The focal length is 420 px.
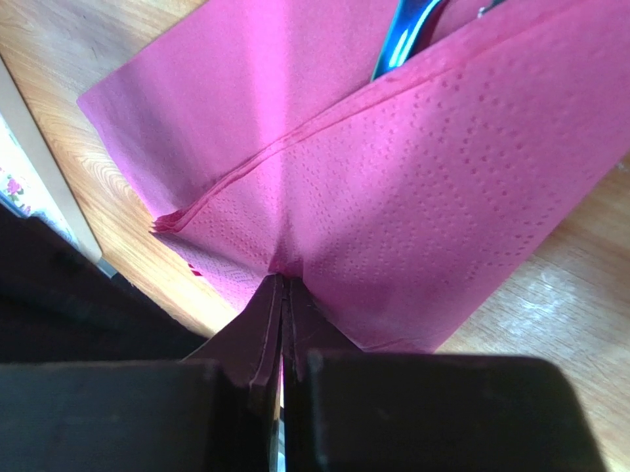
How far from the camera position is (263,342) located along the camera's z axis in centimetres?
8.6

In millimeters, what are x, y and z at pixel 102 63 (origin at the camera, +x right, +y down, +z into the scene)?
(-70, -57, 133)

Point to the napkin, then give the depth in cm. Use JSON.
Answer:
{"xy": [420, 177], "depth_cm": 8.0}

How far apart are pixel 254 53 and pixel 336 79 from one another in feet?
0.068

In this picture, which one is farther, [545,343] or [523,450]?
[545,343]

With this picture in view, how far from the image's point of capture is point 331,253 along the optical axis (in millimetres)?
113

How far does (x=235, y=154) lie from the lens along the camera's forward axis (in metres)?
0.119

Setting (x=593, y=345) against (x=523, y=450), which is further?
(x=593, y=345)

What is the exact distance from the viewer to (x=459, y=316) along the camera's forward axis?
10.2 centimetres

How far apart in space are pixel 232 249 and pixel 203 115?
0.052 m

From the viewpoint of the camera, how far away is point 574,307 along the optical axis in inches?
3.27

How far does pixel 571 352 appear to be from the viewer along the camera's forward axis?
0.092 meters

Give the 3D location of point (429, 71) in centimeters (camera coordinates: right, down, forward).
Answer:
(1.8, -2.6, 6.8)

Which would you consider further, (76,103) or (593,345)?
(76,103)

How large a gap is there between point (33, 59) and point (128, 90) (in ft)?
0.239

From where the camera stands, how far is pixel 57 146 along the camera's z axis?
22.9 cm

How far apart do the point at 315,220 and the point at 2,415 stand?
0.278 ft

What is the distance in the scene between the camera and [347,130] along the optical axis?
8.5 cm
